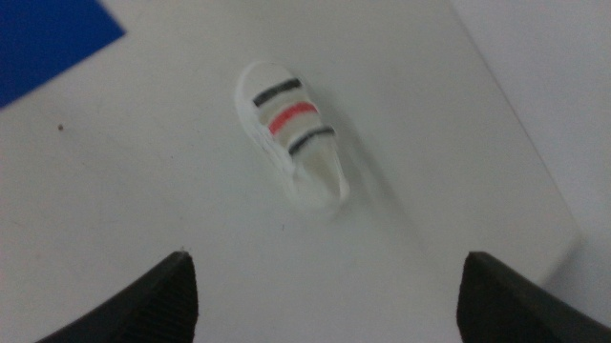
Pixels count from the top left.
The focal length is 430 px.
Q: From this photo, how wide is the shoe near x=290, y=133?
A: Approximately 1.9 inches
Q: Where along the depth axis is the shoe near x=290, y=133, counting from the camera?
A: Approximately 12.1 inches
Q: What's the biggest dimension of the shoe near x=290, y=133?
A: Approximately 5.0 inches
